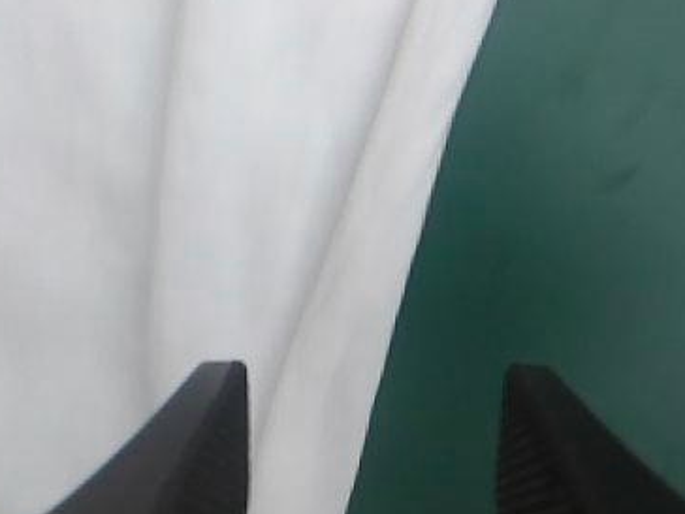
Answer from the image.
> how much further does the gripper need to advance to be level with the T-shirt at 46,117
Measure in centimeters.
9.5 centimeters
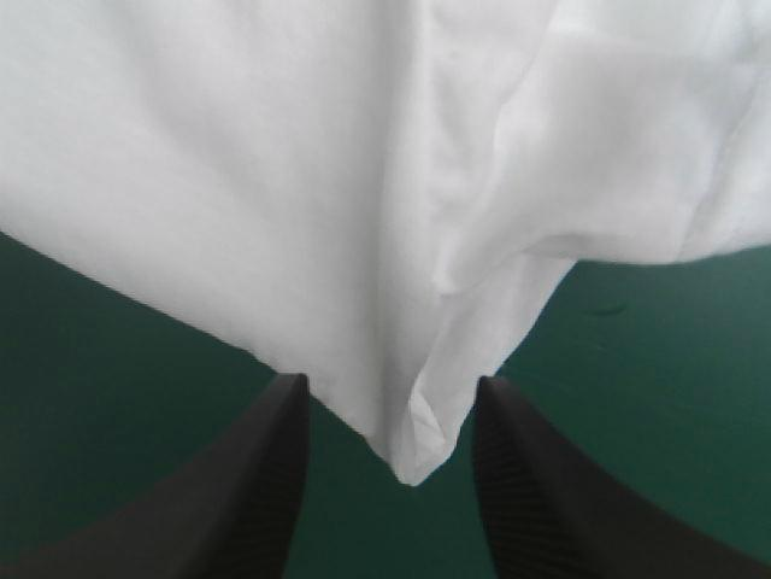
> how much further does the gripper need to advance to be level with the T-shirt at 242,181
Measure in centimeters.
4.5 centimeters
